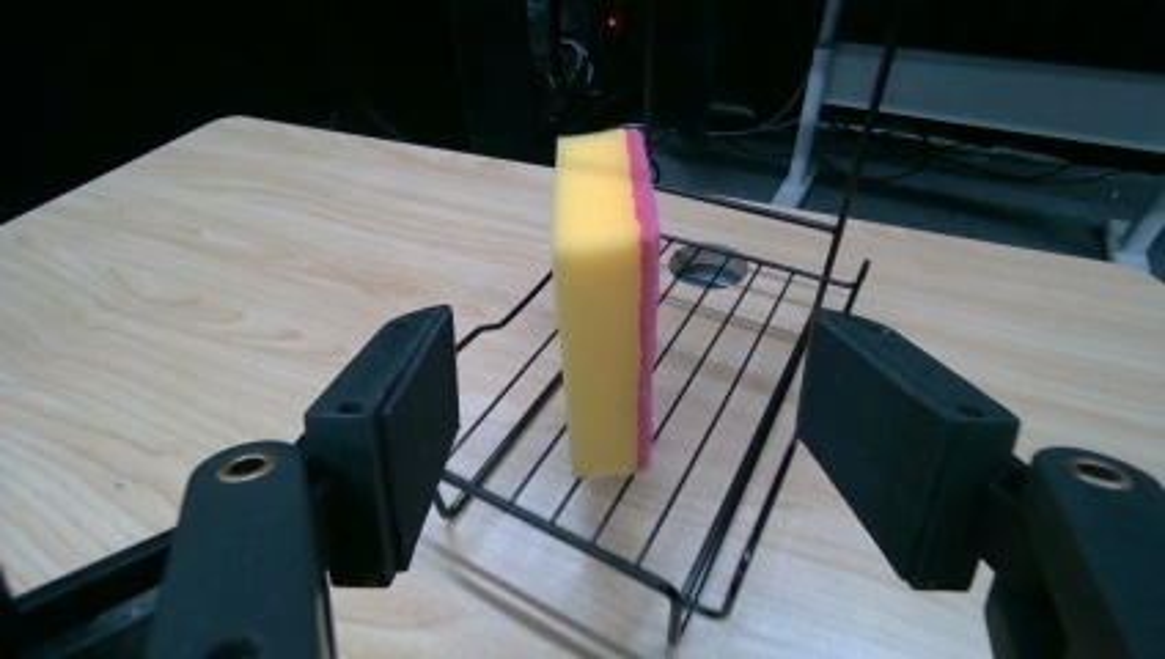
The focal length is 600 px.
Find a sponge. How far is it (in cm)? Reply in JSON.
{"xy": [605, 201], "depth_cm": 17.5}
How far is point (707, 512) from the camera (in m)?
0.256
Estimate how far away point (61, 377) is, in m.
0.349
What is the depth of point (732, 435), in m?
0.285
